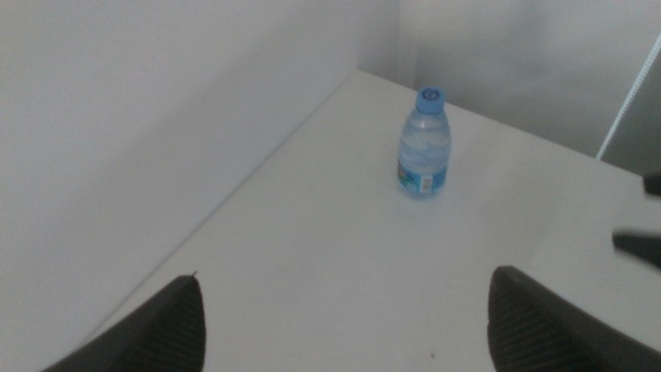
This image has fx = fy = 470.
For alignment with the bottle at (426, 132), would you move the gripper left or right? -> Right
how much further does the gripper need to advance to be level with the bottle at (426, 132)
Give it in cm. -> 42.5 cm
